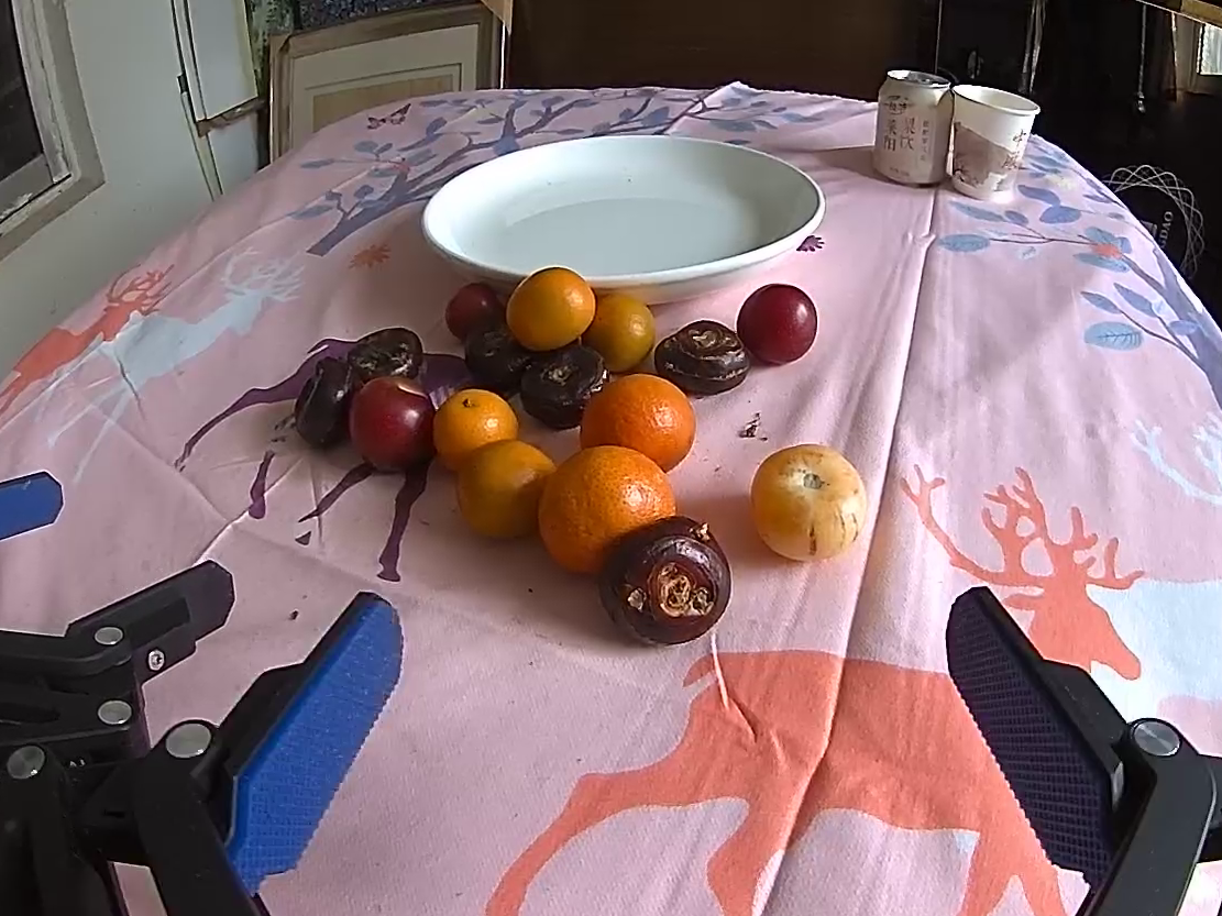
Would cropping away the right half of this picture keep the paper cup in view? no
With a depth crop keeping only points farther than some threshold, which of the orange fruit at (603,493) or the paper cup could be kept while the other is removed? the paper cup
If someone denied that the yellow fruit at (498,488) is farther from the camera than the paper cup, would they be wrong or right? right
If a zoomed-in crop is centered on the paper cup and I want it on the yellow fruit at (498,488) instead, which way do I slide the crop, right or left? left
